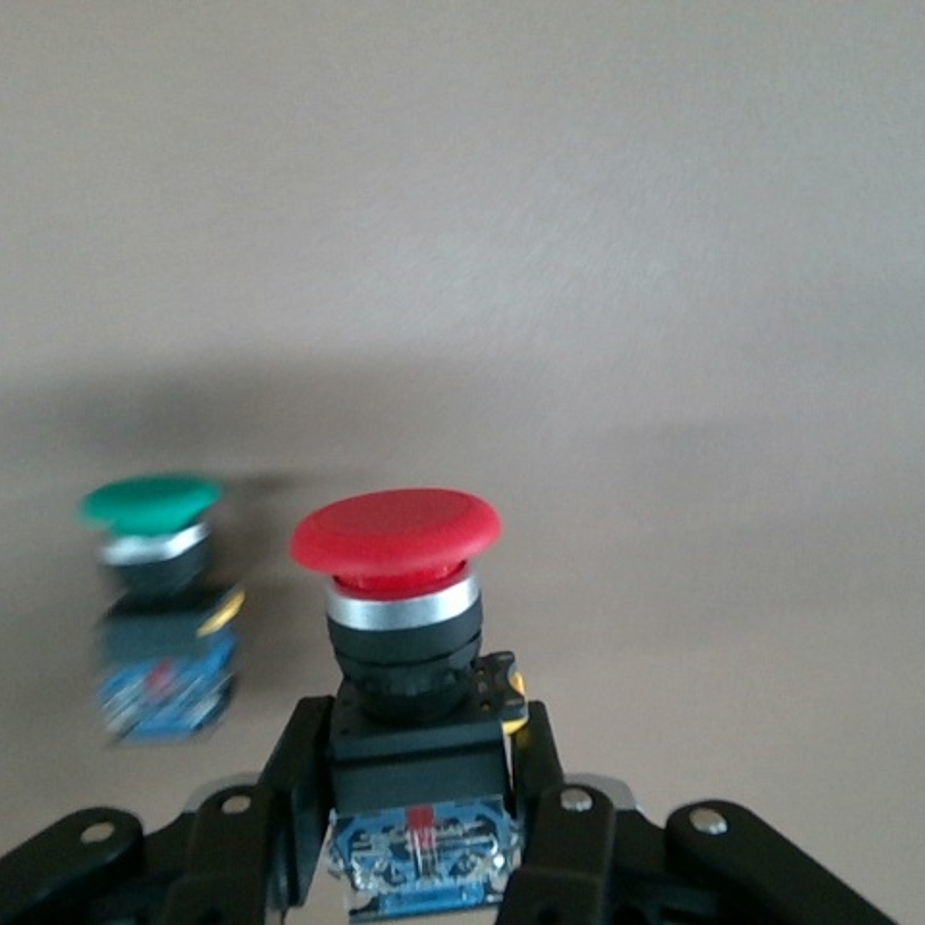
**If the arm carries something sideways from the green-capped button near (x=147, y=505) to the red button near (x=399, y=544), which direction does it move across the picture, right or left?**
right

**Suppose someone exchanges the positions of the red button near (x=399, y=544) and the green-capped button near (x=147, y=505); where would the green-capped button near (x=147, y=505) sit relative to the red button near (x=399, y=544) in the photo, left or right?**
right

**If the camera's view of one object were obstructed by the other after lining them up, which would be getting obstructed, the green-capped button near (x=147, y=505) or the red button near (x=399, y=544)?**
the green-capped button

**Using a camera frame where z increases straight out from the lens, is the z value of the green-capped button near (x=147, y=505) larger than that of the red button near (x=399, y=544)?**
yes

